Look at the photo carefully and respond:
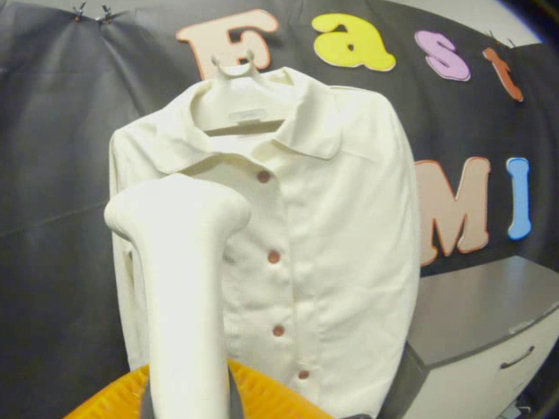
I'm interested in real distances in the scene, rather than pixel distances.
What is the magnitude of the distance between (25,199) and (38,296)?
0.660ft

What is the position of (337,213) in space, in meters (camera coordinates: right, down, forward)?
(0.068, 0.004, 0.337)

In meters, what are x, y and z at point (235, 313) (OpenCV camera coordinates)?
(-0.049, 0.144, 0.332)

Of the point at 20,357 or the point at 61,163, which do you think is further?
the point at 61,163

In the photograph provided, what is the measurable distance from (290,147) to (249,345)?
277 mm

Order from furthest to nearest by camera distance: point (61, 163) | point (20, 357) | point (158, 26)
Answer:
point (158, 26)
point (61, 163)
point (20, 357)

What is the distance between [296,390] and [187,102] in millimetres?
449

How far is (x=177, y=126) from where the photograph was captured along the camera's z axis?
32.9 cm

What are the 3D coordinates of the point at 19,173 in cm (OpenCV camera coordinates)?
(-44.0, -9.2, 35.7)

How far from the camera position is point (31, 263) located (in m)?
0.348

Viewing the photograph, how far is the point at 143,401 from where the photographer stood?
7.9 cm

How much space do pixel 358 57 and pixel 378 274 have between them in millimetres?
678

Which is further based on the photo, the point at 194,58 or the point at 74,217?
the point at 194,58

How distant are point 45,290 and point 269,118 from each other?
47.3 centimetres

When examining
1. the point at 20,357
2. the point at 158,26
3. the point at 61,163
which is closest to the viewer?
the point at 20,357

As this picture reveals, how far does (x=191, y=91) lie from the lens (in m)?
0.351

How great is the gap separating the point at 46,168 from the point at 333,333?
0.572m

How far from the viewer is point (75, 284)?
16.23 inches

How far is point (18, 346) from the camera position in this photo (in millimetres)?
277

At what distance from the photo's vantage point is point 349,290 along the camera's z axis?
0.333 meters

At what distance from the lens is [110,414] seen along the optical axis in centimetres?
6.4

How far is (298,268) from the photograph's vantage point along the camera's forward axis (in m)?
0.336

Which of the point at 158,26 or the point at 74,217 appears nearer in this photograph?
the point at 74,217
